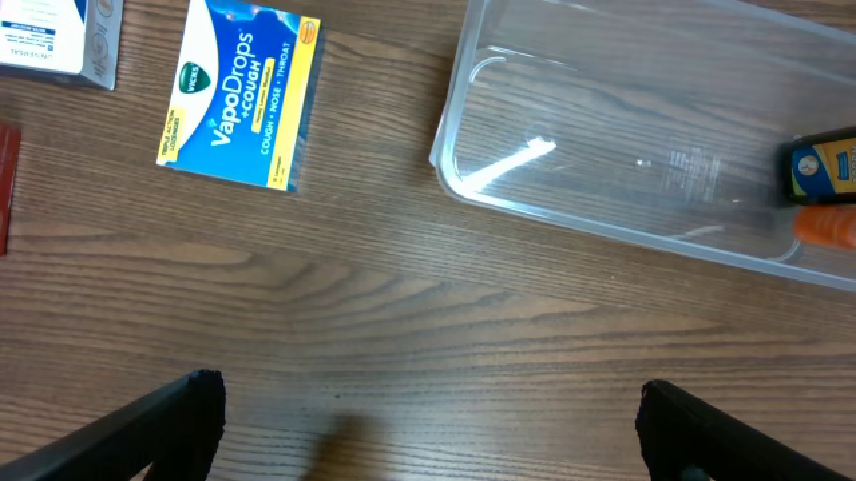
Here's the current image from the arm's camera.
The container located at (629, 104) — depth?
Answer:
approximately 32.3 cm
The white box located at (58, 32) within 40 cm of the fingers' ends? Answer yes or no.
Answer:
yes
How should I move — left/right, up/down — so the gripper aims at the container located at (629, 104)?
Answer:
15.0 cm right, 2.2 cm up
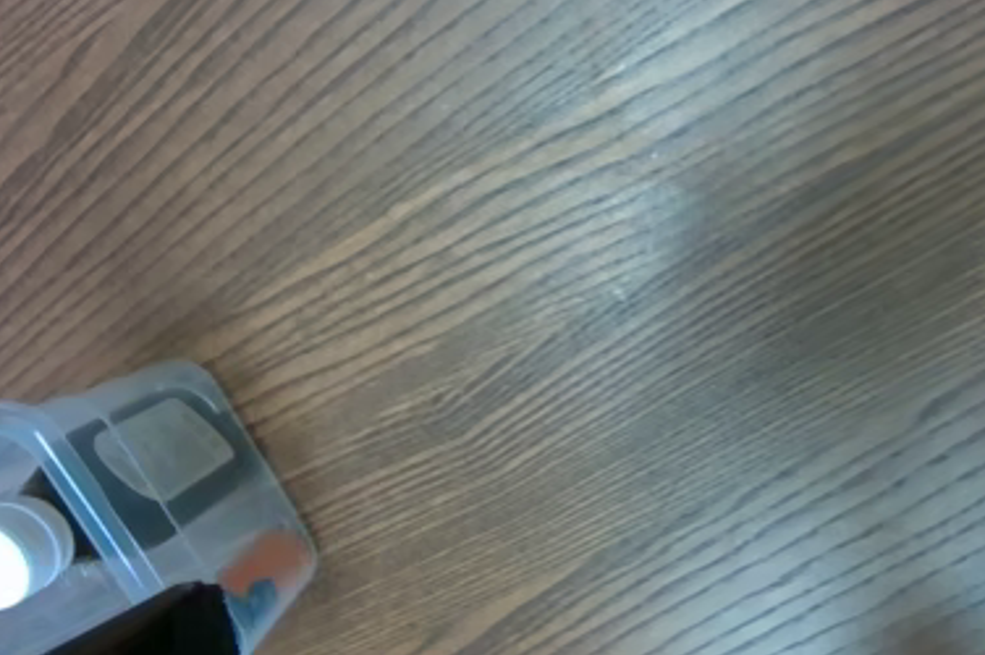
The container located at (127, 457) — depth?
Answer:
approximately 30.1 cm
